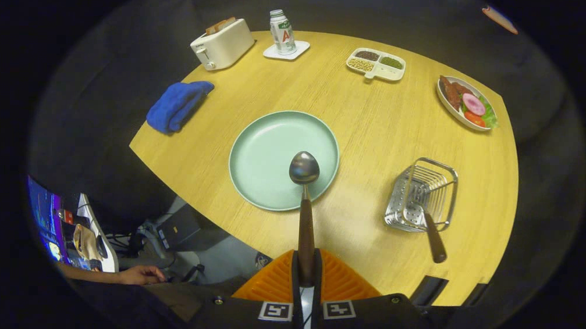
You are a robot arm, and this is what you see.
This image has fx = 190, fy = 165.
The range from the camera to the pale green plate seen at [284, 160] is 34.9 cm.
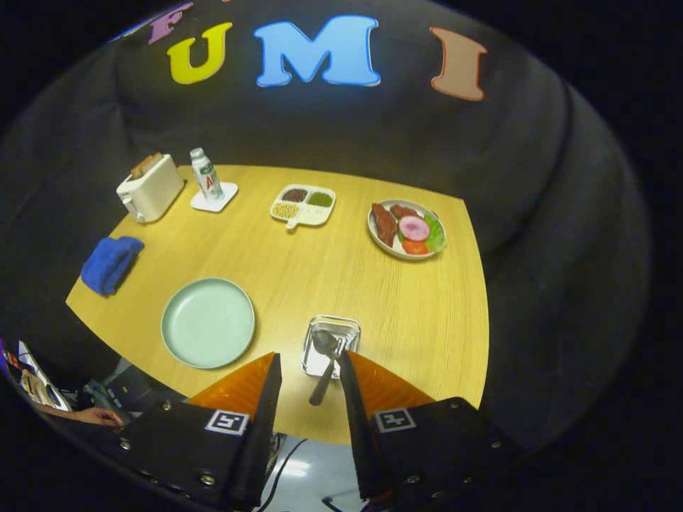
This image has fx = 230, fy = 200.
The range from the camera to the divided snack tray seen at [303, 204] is 59.7 cm.
